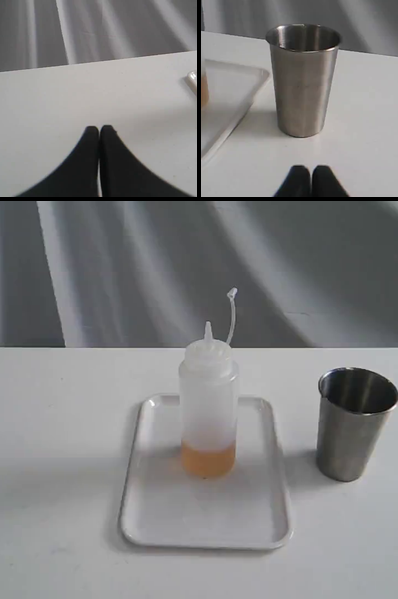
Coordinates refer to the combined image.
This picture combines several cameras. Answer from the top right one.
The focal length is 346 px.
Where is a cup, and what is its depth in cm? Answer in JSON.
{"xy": [302, 80], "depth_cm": 41.1}
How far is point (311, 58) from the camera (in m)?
0.39
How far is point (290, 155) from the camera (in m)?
0.42
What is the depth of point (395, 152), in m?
0.45
